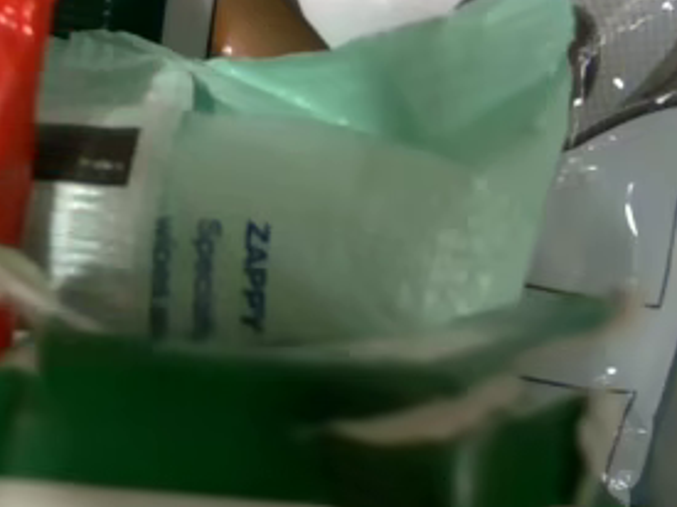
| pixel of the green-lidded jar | No green-lidded jar visible |
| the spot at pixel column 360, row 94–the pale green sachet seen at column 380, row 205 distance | 1.0 centimeters |
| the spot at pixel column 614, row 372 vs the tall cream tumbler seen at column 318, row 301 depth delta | No tall cream tumbler visible |
